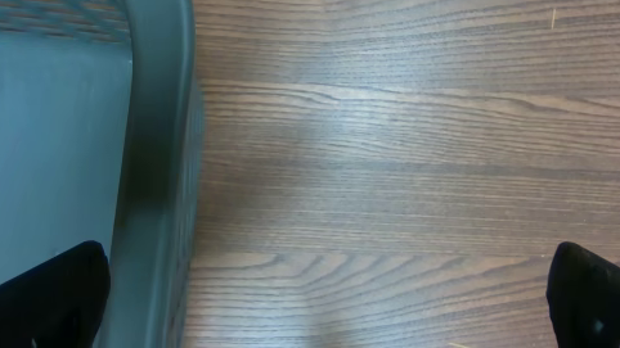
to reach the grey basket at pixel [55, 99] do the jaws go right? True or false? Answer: false
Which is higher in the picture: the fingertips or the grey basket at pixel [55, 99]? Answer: the grey basket at pixel [55, 99]
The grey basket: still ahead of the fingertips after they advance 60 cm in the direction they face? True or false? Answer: false
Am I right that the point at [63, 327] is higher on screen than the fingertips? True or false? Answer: false
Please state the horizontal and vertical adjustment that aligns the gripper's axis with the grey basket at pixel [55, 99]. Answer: left 23.0 cm, then down 7.2 cm
